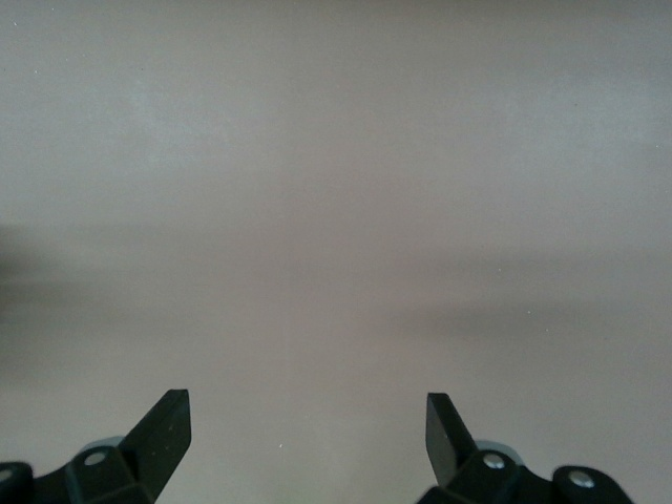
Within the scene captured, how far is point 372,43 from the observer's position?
1.700ft

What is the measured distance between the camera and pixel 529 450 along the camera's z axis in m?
0.621

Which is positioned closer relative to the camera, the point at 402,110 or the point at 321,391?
the point at 402,110

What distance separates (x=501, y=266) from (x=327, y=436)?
1.189ft

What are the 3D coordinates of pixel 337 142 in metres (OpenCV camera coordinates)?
(-0.001, -0.148, 0.541)

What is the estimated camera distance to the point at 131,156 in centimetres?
54.2

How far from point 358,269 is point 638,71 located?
0.449 m

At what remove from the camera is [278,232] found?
56.2cm

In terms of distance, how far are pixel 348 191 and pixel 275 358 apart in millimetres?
264

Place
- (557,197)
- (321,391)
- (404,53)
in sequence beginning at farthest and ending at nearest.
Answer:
(321,391), (557,197), (404,53)

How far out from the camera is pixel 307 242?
0.564 metres

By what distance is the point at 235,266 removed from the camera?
570 mm

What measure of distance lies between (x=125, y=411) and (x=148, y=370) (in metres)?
0.078

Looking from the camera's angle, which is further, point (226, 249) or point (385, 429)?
point (385, 429)

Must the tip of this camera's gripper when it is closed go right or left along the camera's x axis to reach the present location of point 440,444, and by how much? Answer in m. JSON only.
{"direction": "right", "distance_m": 0.044}

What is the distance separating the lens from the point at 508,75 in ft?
1.726

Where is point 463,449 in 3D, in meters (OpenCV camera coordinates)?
(0.035, 0.055, 0.114)

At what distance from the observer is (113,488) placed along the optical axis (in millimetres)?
96

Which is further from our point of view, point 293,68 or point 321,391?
point 321,391

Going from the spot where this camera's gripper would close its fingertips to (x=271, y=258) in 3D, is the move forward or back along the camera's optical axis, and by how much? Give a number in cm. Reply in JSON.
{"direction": "forward", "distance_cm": 40.5}

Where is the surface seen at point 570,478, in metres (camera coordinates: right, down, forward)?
(0.055, 0.053, 0.096)

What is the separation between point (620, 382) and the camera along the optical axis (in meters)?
0.602

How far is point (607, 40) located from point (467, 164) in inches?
9.16

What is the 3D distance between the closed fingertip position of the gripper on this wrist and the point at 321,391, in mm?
464

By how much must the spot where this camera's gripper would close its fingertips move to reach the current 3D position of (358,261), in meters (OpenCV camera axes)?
(0.039, -0.048, 0.406)

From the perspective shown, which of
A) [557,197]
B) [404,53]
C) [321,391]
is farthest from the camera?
[321,391]

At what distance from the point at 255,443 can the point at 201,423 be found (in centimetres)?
8.8
